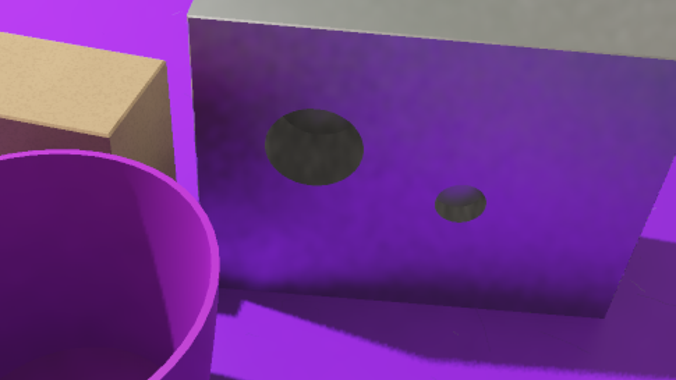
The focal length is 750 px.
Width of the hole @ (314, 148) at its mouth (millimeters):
32 millimetres
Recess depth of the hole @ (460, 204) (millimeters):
8 millimetres
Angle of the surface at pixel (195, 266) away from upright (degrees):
5°
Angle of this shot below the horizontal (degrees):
42°
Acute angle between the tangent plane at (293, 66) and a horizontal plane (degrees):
90°
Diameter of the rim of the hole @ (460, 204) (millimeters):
18 millimetres
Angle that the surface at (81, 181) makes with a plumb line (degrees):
4°
